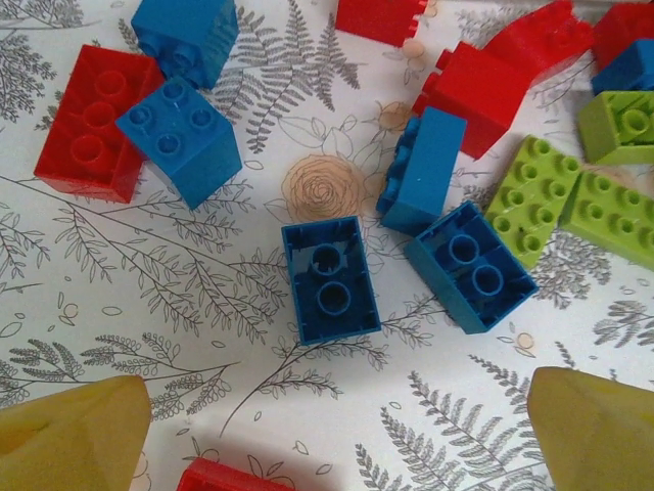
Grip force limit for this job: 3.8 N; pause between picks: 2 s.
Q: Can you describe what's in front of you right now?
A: I see red, blue and lime green toy building bricks scattered on a pale surface printed with ferns, leaves and flowers. Some bricks show their studs, while others are turned over so their hollow undersides show. Two yellow gripper fingers come in from the lower left and lower right.
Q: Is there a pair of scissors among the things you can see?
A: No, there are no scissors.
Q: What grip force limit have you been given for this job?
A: My grip force limit for this job is 3.8 N.
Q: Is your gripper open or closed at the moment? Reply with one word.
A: Open
Q: What distance separates the point at (x=15, y=196) from the upturned blue brick seen at (x=329, y=278)?
A: 6 inches
